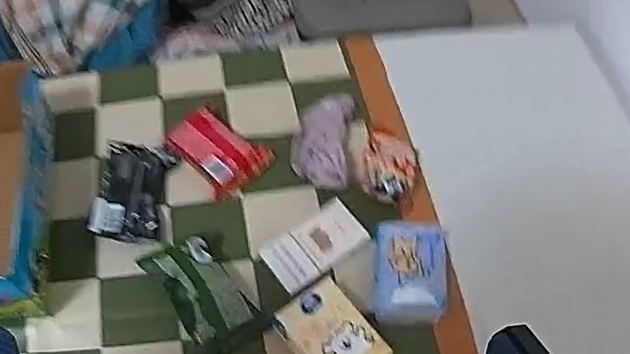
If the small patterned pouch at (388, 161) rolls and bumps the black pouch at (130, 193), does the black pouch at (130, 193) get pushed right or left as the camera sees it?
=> left
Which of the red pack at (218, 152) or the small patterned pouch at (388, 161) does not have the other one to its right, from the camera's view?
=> the small patterned pouch
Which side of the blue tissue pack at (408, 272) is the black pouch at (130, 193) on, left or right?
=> left
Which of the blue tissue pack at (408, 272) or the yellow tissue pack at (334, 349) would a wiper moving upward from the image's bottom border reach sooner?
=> the yellow tissue pack
